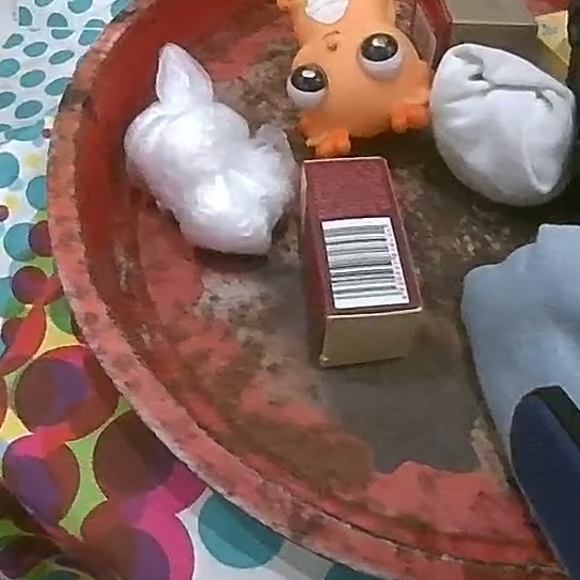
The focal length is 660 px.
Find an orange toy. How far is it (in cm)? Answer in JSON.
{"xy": [357, 61], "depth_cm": 23.7}
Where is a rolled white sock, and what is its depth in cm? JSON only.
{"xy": [506, 125], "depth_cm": 21.0}
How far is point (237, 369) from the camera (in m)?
0.203
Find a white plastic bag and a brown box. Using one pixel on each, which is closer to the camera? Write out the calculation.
White plastic bag: at (207, 173), depth ≈ 21.6 cm
Brown box: at (480, 8), depth ≈ 25.3 cm
Depths: 21.6 < 25.3
Closer: white plastic bag
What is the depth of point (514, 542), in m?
0.159
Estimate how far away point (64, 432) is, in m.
0.191
